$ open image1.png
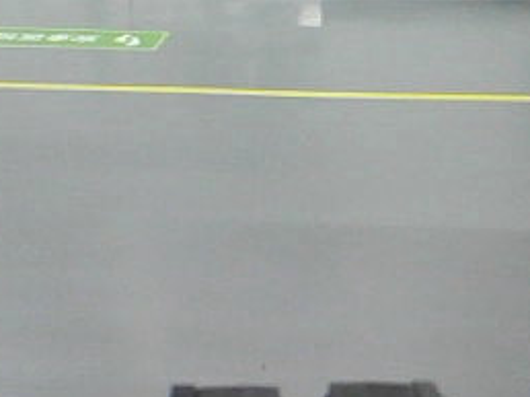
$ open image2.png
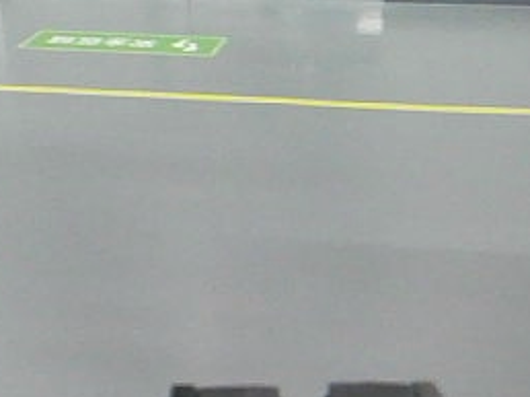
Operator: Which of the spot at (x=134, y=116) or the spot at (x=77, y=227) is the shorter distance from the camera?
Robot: the spot at (x=77, y=227)
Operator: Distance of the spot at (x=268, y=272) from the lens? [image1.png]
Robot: 2.12 metres
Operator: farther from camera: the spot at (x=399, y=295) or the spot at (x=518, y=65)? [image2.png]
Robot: the spot at (x=518, y=65)
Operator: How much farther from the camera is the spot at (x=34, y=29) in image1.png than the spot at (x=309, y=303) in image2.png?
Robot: 1.96 metres
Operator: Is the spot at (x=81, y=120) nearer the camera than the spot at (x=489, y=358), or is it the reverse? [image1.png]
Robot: the spot at (x=489, y=358)
